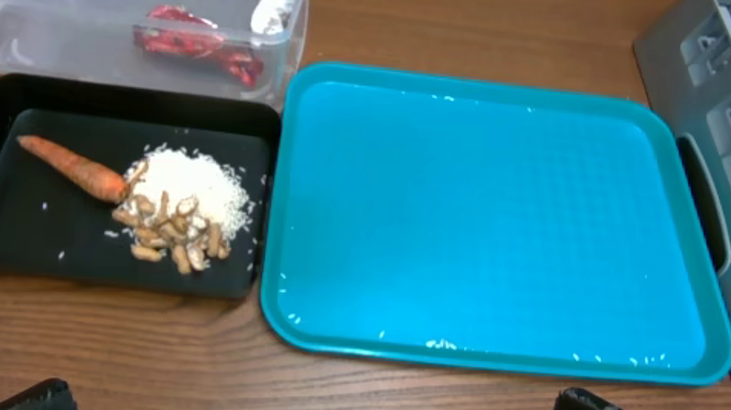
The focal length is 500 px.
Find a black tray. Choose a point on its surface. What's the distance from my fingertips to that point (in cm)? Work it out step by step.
Where the fingertips would meet: at (311, 406), depth ≈ 9.5 cm
Black tray: at (13, 221), depth ≈ 42.6 cm
Forward = object depth − fingertip depth = 42.6 − 9.5 = 33.1 cm
Right of the fingertips ≈ -26.1 cm
Down from the fingertips ≈ -4.2 cm
Distance = √(forward² + right² + down²) = √(33.1² + (-26.1)² + (-4.2)²) = 42.4 cm
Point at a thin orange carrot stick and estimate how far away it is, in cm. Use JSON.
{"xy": [101, 182], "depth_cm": 42.5}
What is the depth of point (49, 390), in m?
0.087
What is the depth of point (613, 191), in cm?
50.3
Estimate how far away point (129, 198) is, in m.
0.438
